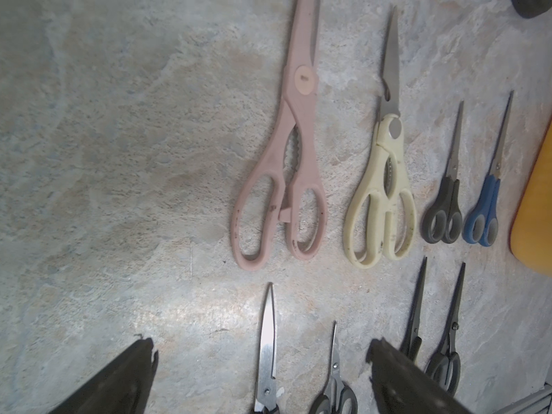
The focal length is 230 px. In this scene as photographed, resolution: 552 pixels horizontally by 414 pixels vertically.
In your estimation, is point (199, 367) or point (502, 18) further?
point (502, 18)

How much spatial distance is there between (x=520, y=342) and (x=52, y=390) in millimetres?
636

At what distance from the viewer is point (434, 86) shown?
0.228m

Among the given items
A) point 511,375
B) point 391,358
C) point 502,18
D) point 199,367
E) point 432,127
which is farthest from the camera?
point 511,375

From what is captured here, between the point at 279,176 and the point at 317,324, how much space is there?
0.410ft

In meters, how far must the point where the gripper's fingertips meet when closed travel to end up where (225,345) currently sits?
0.083

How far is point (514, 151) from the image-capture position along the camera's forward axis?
0.315 meters

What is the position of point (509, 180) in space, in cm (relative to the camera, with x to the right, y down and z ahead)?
(30.2, -3.2, 32.0)

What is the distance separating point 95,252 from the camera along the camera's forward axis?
0.390 feet

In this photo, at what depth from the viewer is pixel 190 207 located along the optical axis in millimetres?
139

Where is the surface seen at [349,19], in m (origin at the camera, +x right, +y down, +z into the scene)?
(0.053, -0.126, 0.176)

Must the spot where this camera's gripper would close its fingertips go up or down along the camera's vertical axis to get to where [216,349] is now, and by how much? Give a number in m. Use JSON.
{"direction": "down", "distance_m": 0.039}

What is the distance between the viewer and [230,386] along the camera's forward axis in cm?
16.5

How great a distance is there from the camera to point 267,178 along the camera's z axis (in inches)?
6.30

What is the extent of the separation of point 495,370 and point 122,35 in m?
0.609

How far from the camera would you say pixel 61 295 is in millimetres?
114

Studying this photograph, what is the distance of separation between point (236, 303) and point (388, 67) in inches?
8.13

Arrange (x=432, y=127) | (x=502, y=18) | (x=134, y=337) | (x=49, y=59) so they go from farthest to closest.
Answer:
1. (x=502, y=18)
2. (x=432, y=127)
3. (x=134, y=337)
4. (x=49, y=59)

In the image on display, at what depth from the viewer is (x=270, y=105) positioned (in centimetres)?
15.6

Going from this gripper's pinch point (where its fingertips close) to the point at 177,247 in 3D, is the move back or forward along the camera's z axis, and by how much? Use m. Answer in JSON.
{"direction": "forward", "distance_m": 0.045}

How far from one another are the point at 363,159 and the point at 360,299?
0.120 metres

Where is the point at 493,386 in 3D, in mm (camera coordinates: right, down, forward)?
(359, 277, 391)

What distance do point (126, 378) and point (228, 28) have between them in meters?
0.166

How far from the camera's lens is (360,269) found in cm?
21.3

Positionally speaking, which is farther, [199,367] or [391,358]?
[199,367]

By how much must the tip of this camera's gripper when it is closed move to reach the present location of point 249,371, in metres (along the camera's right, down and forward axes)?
(-0.015, 0.063, 0.078)

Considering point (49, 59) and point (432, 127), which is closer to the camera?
point (49, 59)
